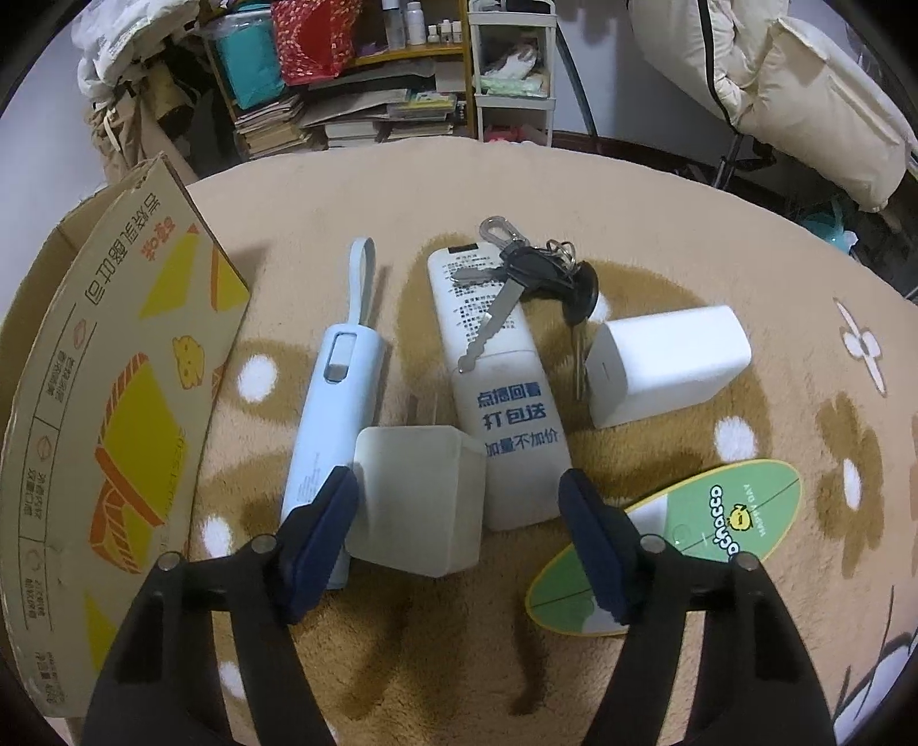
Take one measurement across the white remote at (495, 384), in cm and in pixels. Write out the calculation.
Actual size ~ 3.9 cm
Edge pixels: (453, 395), (544, 372)
Apparent size = sqrt((544 - 453)**2 + (395 - 372)**2) = 94 px
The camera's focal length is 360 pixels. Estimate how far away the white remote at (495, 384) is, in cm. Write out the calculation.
Distance = focal length * actual size / apparent size = 360 * 3.9 / 94 = 14.9 cm
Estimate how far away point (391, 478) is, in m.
0.114
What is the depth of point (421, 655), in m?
0.109
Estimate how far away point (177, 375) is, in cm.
12.8
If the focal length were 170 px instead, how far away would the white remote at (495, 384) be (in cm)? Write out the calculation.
Distance = focal length * actual size / apparent size = 170 * 3.9 / 94 = 7.1 cm
